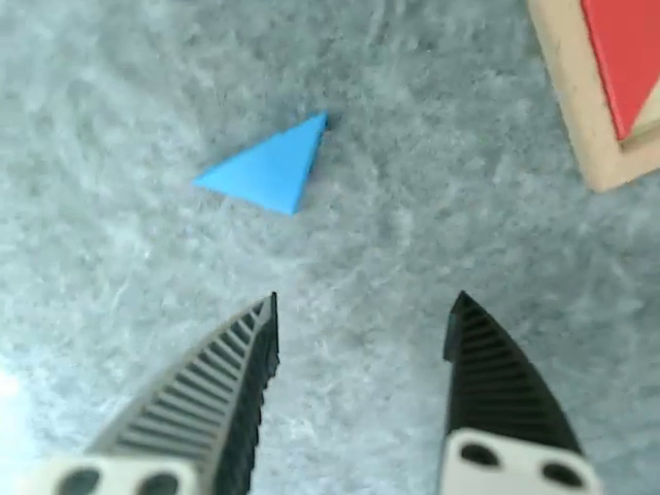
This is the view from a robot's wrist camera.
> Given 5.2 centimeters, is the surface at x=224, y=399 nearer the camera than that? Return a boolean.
False
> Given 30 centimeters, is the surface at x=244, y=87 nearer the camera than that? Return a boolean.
True
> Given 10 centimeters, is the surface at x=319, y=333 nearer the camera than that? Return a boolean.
False
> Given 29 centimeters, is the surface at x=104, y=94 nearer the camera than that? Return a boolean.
True
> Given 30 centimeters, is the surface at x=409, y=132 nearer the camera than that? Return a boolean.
True
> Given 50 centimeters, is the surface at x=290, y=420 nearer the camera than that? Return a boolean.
True
